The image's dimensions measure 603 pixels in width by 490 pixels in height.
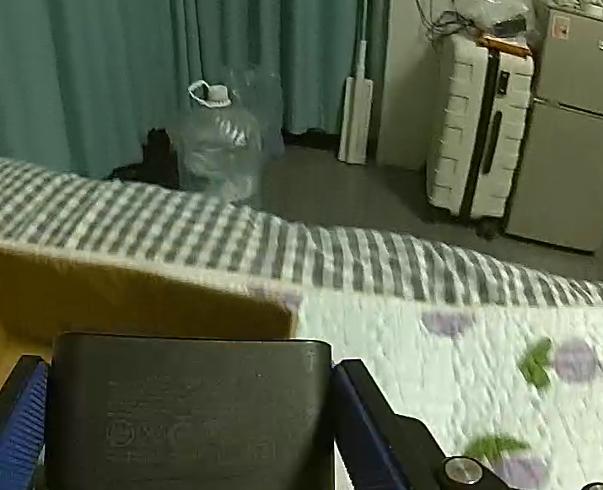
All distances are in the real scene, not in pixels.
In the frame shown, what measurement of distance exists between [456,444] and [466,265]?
185mm

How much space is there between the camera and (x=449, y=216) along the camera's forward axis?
187.5 cm

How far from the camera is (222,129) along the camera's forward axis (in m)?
1.54

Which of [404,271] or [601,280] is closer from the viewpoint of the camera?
[404,271]

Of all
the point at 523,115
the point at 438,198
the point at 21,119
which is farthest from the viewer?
the point at 438,198

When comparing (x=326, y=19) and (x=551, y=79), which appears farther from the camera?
(x=326, y=19)

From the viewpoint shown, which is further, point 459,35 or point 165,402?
point 459,35

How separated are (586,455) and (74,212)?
0.50 meters

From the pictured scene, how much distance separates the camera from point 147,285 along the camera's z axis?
293 mm

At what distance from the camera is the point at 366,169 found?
6.992 ft

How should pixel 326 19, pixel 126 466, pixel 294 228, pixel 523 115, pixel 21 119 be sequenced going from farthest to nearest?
pixel 326 19
pixel 523 115
pixel 21 119
pixel 294 228
pixel 126 466

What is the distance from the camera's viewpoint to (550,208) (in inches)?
64.93

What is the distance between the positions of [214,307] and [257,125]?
55.18 inches

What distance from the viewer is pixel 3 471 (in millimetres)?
74

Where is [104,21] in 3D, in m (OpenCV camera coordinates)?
(-0.656, -0.779, 1.588)

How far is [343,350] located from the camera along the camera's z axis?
389 millimetres

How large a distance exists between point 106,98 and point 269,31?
0.74 metres

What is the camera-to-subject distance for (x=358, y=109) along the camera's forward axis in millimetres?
2081

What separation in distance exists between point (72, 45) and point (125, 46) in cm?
32.4

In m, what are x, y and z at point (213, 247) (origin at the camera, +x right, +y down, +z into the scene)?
(-0.078, 0.002, 0.460)

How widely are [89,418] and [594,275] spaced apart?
189.1 cm

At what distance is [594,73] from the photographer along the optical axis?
4.521 ft

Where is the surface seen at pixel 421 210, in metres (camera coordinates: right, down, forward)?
(0.448, -0.124, 1.903)
